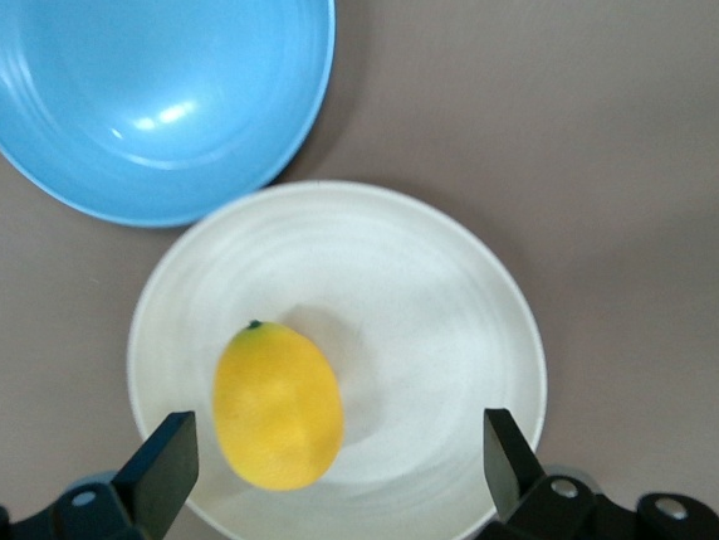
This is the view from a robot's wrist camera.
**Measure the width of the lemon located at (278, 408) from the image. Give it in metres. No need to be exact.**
About 0.06 m

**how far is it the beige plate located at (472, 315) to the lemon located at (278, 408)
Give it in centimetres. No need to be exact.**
About 10 cm

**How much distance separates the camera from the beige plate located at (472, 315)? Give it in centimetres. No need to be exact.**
About 25 cm

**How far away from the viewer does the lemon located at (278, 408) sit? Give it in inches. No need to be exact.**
About 9 in

